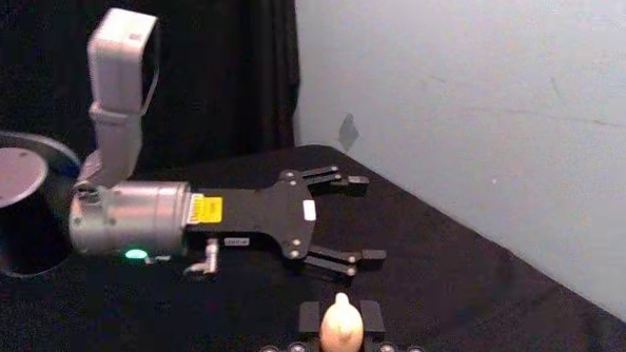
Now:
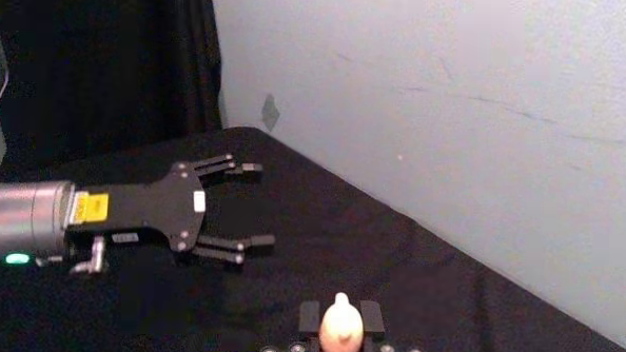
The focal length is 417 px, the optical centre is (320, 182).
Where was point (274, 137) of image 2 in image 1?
[351, 157]
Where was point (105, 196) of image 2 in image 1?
[219, 199]
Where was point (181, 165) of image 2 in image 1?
[289, 174]
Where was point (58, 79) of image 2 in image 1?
hidden
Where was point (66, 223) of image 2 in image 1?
[184, 223]
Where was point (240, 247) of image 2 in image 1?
[352, 259]
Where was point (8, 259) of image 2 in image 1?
[128, 254]
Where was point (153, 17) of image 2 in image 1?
[240, 36]
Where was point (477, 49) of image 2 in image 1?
[598, 69]
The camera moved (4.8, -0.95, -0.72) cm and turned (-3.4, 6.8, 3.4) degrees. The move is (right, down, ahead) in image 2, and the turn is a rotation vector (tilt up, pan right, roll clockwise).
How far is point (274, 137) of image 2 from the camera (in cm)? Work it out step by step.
Match in image 1: (351, 157)
Lens distortion: small
Corrected for the turn = (351, 157) rotated by (3.4, -6.8, -3.4) degrees = (299, 132)
Shift in x = 299 − 274 = 25 px
Pixels from centre = 299 − 320 = -21 px
Depth = (focal length × move right − pixels from centre × move ahead) ÷ shift = (417 × 4.8 − (-21) × (-0.72)) ÷ 25 = (2001.6 − 15.12) ÷ 25 = 1986.48 ÷ 25 = 79.5 cm
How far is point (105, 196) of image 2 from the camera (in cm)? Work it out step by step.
Match in image 1: (219, 199)
Lens distortion: small
Corrected for the turn = (219, 199) rotated by (3.4, -6.8, -3.4) degrees = (165, 182)
Shift in x = 165 − 105 = 60 px
Pixels from centre = 165 − 320 = -155 px
Depth = (focal length × move right − pixels from centre × move ahead) ÷ shift = (417 × 4.8 − (-155) × (-0.72)) ÷ 60 = (2001.6 − 111.6) ÷ 60 = 1890 ÷ 60 = 31.5 cm
